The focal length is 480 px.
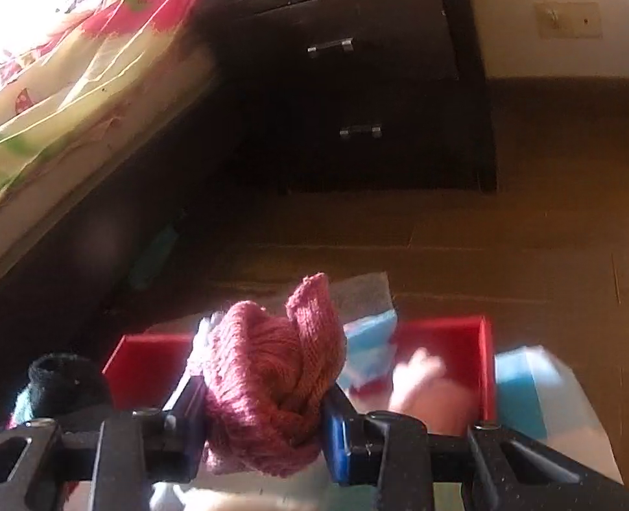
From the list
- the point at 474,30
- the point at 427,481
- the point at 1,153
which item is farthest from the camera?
the point at 474,30

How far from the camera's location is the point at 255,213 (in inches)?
43.11

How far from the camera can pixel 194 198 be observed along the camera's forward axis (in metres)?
0.929

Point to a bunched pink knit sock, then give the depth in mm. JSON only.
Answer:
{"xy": [276, 379], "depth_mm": 111}

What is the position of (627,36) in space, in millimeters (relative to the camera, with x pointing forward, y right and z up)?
(882, 755, 520)

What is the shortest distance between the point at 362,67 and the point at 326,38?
8.3cm

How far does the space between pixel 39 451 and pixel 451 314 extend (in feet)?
2.262

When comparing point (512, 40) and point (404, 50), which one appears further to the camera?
point (512, 40)

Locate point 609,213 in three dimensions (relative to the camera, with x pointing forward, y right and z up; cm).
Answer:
(76.8, 54.5, 8.2)

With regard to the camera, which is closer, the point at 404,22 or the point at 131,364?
the point at 131,364

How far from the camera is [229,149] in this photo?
98.7cm

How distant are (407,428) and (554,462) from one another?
29 mm

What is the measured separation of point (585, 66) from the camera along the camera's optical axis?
0.981 m

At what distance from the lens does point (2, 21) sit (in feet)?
4.479

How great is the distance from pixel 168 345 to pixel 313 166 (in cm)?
74.2

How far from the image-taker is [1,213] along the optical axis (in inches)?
20.80

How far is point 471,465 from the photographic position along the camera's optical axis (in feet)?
0.260

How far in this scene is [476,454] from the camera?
0.078 meters
